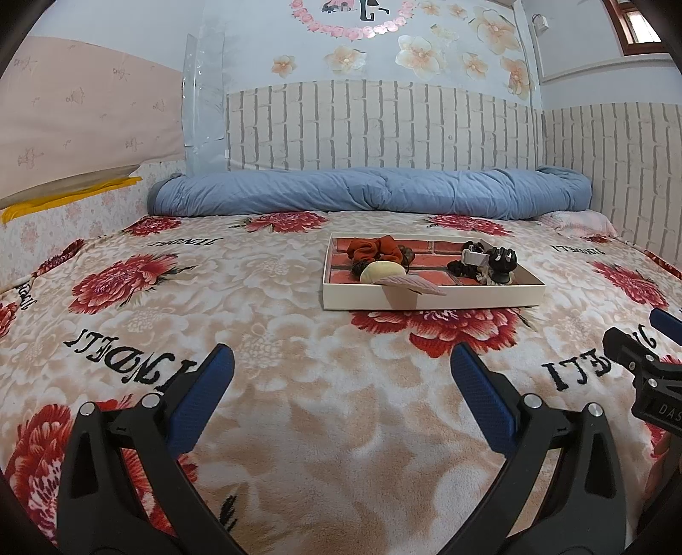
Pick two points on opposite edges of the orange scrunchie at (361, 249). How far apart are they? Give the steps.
Physical size ≈ 8.1 cm
Opposite edges: (348, 248), (399, 249)
Size in the image = √((399 − 348)² + (249 − 248)²) = 51 px
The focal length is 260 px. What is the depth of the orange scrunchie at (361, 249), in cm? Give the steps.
Distance = focal length × physical size ÷ size in the image = 260 × 8.1 ÷ 51 = 41.3 cm
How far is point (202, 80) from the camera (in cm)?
103.2
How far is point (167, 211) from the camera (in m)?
0.92
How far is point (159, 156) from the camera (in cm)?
94.1
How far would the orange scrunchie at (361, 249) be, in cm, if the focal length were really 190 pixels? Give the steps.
Distance = focal length × physical size ÷ size in the image = 190 × 8.1 ÷ 51 = 30.2 cm
